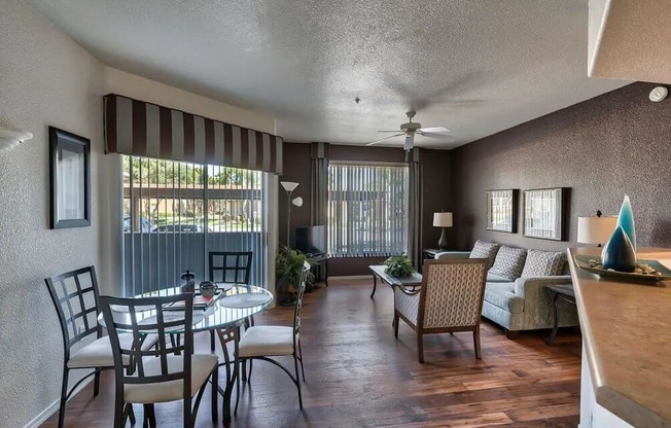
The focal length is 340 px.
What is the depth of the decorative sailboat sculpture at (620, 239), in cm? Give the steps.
Edge pixels: (625, 194), (625, 272)
Real size ≈ 31.9 cm
Size in the image = 272 - 194 = 78 px
Distance = focal length · real size / size in the image = 340 · 31.9 / 78 = 139.1 cm
